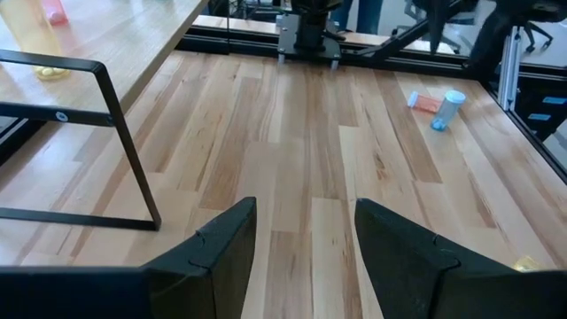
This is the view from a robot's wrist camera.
direction to move the pink bottle at (x=56, y=14) to reach the white cap at (x=455, y=97), left or right: right
As seen in the photo, from the yellow bottle at (x=22, y=13) the gripper is off to the right.
In distance from the camera, the yellow bottle at (x=22, y=13) compared with the white cap at (x=455, y=97) is closer.
the white cap at (x=455, y=97) is the destination; in depth from the camera, the pink bottle at (x=56, y=14) goes farther
Toward the pink bottle at (x=56, y=14), the white cap at (x=455, y=97) must move in the image in this vertical direction: up.
